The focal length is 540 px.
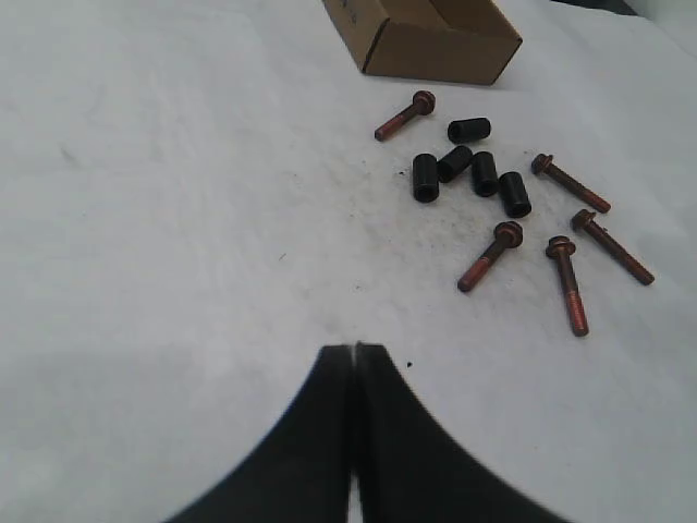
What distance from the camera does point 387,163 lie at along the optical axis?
375 millimetres

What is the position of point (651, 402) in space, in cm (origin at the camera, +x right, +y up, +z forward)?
(18.2, -9.9, 32.7)

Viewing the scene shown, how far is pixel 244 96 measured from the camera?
1.184ft

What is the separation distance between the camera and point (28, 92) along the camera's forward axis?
0.963 feet

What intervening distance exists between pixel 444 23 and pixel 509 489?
1.799 ft

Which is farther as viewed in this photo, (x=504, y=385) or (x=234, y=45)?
(x=234, y=45)

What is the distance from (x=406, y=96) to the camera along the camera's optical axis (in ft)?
1.445

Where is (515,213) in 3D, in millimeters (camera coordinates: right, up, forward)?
(120, 18, 390)

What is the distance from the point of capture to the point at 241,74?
37.4 cm

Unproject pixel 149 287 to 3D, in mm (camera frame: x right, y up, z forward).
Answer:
(-93, -23, 251)

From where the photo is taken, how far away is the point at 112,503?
0.195 metres

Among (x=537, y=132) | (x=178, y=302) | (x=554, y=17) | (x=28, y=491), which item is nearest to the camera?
(x=28, y=491)

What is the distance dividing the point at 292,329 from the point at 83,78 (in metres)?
0.193

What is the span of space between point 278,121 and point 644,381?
284 mm

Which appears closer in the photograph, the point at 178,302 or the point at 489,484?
the point at 489,484

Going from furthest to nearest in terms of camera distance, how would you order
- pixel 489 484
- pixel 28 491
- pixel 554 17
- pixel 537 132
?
pixel 554 17
pixel 537 132
pixel 28 491
pixel 489 484

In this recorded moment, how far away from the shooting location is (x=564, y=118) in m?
0.517

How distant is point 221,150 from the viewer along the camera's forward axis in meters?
0.321

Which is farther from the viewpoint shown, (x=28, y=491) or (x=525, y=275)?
(x=525, y=275)

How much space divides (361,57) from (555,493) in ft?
1.087

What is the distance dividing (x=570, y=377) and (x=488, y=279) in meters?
0.073

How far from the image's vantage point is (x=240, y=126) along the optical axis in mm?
341

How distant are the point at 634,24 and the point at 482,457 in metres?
0.745
